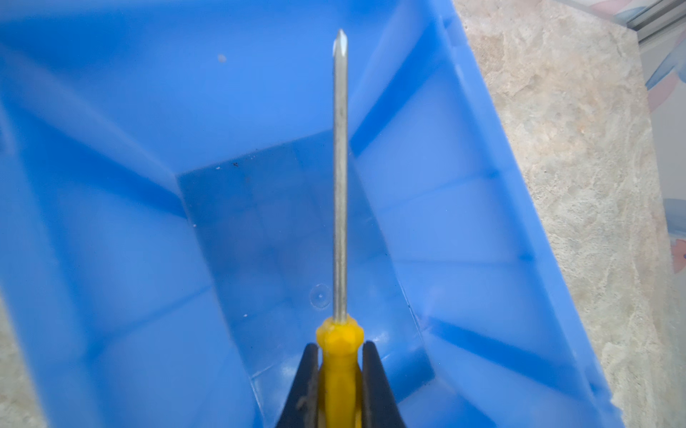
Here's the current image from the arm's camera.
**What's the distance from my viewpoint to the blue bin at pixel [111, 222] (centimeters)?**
From the lens, the blue bin at pixel [111, 222] is about 8.1 centimeters away.

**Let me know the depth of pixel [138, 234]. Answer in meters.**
In camera coordinates, pixel [138, 234] has a depth of 0.094 meters.

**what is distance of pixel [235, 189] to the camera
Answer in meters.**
Pixel [235, 189] appears at a camera distance of 0.171 meters.

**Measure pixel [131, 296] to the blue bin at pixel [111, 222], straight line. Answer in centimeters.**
Pixel [131, 296] and the blue bin at pixel [111, 222] sit about 2.5 centimeters from each other.

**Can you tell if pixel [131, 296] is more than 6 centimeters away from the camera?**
yes

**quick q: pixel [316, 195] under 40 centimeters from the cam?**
yes

